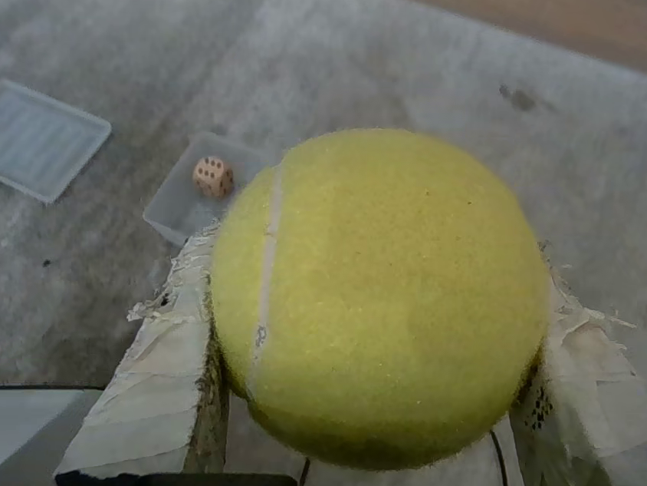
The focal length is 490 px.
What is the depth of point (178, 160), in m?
0.860
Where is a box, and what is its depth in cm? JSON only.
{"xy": [170, 209], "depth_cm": 81.6}
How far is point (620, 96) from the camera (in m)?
0.873
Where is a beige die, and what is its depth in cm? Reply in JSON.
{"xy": [212, 176], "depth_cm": 78.0}
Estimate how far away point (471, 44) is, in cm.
93.8
